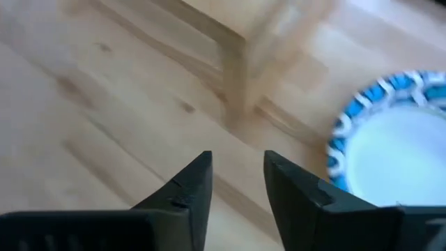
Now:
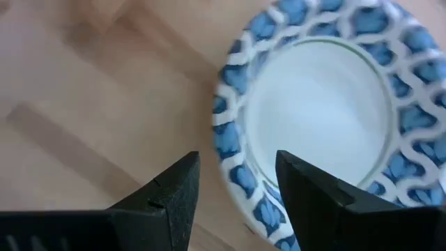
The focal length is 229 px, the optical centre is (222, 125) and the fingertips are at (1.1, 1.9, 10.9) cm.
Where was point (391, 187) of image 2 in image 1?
out of view
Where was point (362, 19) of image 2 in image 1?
[433, 91]
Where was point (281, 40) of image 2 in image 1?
[368, 113]
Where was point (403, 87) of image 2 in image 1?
out of view
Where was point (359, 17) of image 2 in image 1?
[430, 90]
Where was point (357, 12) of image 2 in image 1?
[428, 87]
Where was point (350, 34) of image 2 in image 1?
[424, 102]
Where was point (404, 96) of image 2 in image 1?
out of view
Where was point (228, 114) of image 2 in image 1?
[339, 168]
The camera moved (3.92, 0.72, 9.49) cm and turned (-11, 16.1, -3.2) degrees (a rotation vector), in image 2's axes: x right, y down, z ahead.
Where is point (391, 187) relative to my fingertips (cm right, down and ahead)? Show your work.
In image 1: out of view, so can't triangulate
Depth by eye: about 17.6 cm
Right of the camera: about 13.3 cm
Down from the camera: about 4.9 cm
Offset = (right, down, depth) - fingertips = (13.3, 4.9, 17.6) - (1.1, 1.9, 10.9) = (12.2, 3.0, 6.7) cm
Between the fingers? no
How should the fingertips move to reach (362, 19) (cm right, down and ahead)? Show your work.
In image 1: (433, 91)
Lens distortion: small
With the camera's turn undone = (433, 91) rotated by (11, -16.1, 3.2) degrees = (344, 63)
Parallax in y = 63 - 19 = 44 px
Pixels from centre = 63 - 125 = -62 px
Depth = (focal length * move down - pixels from centre * move ahead) / parallax = (229 * 0.72 - (-62) * 9.49) / 44 = (164.88 - (-588.38)) / 44 = 753.26 / 44 = 17.1 cm
Right of the camera: about 10.6 cm
Down from the camera: about -8.0 cm
Offset = (right, down, depth) - fingertips = (10.6, -8.0, 17.1) - (1.1, 1.9, 10.9) = (9.5, -9.9, 6.2) cm
Between the fingers? no
